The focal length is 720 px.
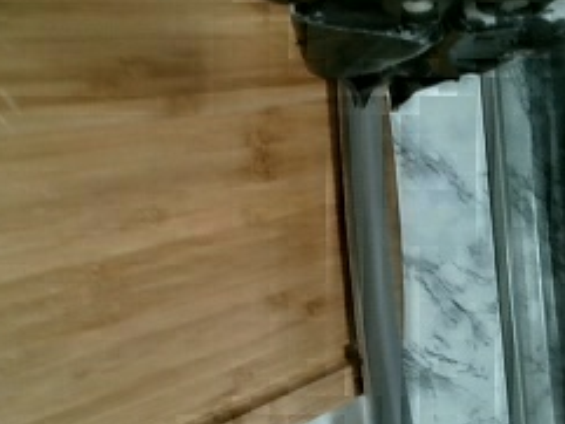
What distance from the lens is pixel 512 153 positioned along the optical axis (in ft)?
1.38

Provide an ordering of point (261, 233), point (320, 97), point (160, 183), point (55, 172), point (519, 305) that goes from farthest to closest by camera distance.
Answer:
point (519, 305)
point (320, 97)
point (261, 233)
point (160, 183)
point (55, 172)

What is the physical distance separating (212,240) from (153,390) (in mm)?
57

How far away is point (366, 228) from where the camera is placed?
0.971 ft

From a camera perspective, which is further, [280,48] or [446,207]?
[446,207]

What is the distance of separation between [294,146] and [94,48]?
91mm

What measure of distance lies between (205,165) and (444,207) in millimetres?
168

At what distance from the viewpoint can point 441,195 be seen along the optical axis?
385mm

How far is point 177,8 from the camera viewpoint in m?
0.26

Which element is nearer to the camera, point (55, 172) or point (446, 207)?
point (55, 172)

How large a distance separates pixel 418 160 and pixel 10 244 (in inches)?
8.74

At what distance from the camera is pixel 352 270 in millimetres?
302

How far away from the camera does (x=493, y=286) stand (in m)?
0.41

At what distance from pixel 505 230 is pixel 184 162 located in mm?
227

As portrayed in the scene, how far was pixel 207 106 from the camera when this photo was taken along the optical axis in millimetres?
266

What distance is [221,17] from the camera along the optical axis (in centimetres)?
27.4

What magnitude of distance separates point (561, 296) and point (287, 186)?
22.9 centimetres

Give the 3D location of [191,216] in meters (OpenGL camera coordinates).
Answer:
(-0.033, -0.002, -0.258)

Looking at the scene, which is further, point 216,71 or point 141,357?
point 216,71

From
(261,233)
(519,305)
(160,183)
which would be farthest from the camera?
(519,305)

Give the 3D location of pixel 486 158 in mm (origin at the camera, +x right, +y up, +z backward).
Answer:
(114, 30, -412)

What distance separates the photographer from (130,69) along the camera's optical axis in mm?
246

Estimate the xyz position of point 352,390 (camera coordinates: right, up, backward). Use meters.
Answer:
(0.030, -0.075, -0.305)
